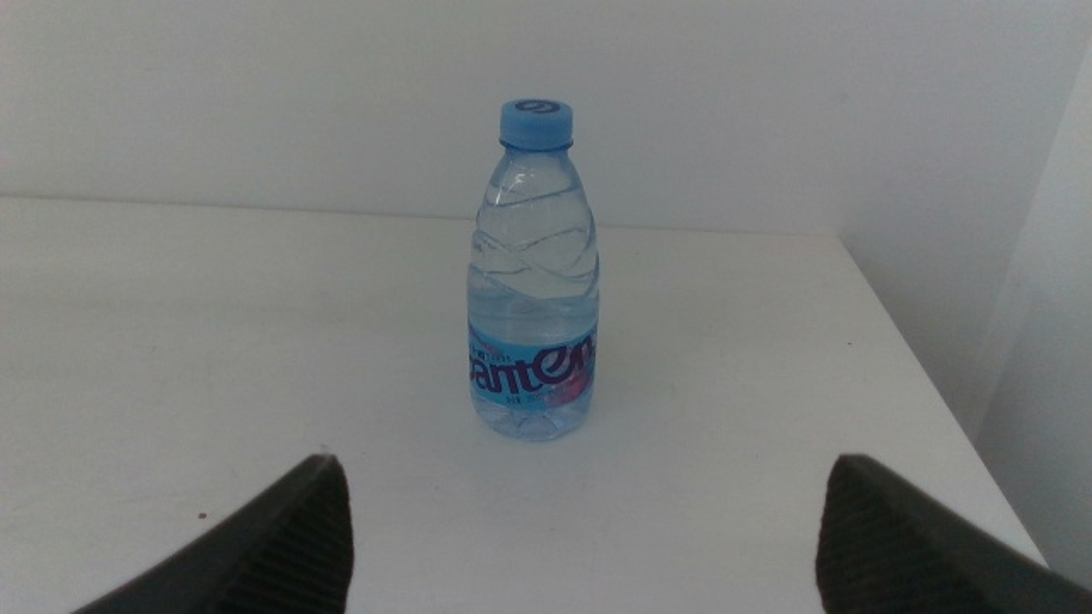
Q: Could you tell me the width of the bottle? Answer in a sentence.
A: Edge to edge, the bottle spans 0.060 m.
Q: i need the depth for the bottle
Answer in a sentence.
A: The bottle sits 0.345 m from the camera.
Q: The bottle — real length? Answer in a sentence.
A: The physical length of the bottle comes to roughly 0.165 m.
